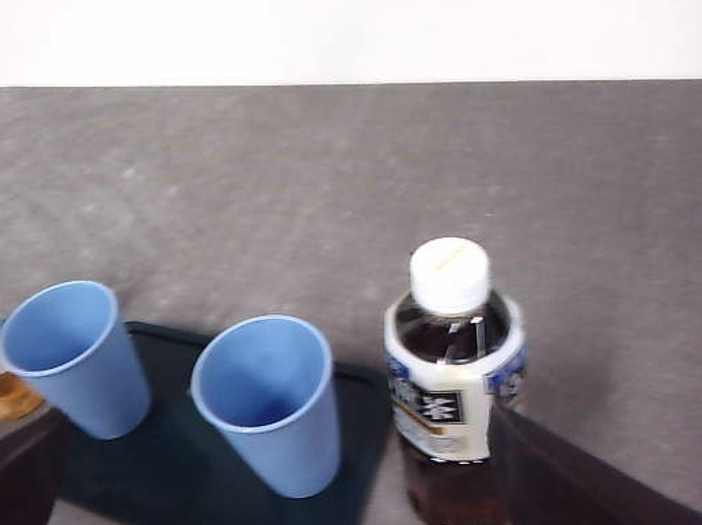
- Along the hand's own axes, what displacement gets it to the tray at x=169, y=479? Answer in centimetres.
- In the end effector's frame, the offset from the fingertips to the tray at x=169, y=479 is 7.8 centimetres left, 21.7 centimetres down and 25.0 centimetres forward.
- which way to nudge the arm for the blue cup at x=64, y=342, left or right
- Should be left.
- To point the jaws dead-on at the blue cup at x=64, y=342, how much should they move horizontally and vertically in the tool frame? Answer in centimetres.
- Move the gripper 16.0 centimetres left and 13.7 centimetres down.
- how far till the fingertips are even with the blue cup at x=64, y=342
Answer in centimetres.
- About 30.7 centimetres, forward only.
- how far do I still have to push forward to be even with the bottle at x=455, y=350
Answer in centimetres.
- 12.6 centimetres in the pointing direction.
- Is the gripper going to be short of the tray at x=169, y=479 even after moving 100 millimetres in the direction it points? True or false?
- true
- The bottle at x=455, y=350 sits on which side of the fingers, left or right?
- I'd say right.
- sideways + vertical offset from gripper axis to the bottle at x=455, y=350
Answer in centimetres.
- In the gripper's own frame, pointing the fingers straight at the bottle at x=455, y=350 calls for a shift of 7.4 centimetres right and 4.9 centimetres down.
